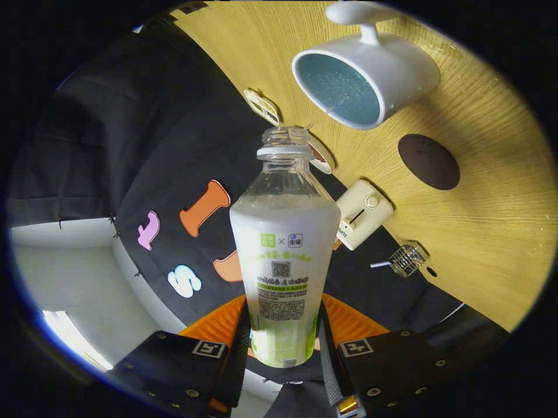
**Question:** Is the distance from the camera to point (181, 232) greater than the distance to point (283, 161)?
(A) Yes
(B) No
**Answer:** (A)

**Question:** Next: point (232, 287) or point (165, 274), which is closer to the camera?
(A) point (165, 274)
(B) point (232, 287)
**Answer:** (B)

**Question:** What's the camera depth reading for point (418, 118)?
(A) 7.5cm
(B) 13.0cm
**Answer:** (B)

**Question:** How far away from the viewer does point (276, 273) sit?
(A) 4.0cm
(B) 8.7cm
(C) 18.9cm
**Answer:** (B)

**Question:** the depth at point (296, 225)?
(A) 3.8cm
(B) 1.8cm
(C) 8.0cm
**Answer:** (C)

